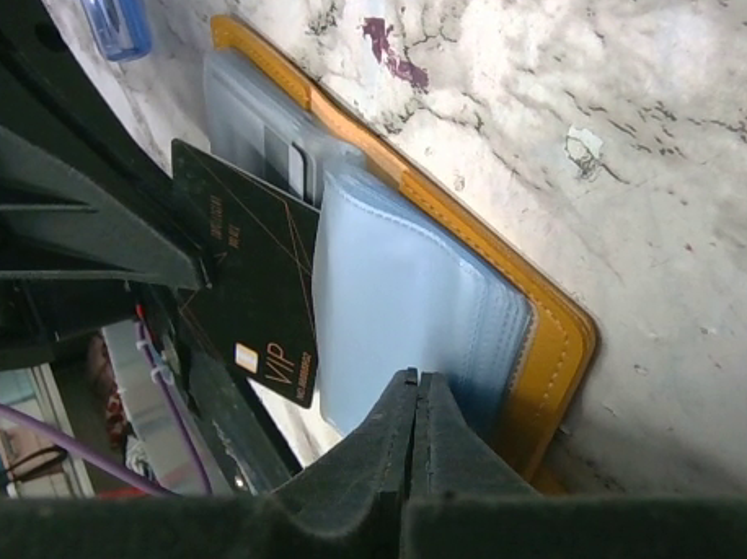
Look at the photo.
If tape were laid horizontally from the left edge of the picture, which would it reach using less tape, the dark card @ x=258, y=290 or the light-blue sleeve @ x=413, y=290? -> the dark card
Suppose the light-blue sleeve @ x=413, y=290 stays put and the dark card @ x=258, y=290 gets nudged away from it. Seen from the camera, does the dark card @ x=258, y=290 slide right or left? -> left
